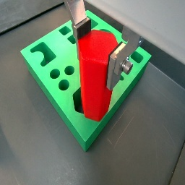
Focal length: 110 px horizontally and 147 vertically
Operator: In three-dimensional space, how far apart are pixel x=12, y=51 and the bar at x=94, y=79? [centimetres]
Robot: 32.6 centimetres.
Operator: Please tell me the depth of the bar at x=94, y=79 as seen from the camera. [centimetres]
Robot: 13.3 centimetres.
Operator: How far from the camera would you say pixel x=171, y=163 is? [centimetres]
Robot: 21.7 centimetres.
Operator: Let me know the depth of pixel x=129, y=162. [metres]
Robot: 0.214 metres.
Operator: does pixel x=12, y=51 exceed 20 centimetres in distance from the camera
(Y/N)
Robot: Y.
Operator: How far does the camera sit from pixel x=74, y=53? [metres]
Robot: 0.270 metres.
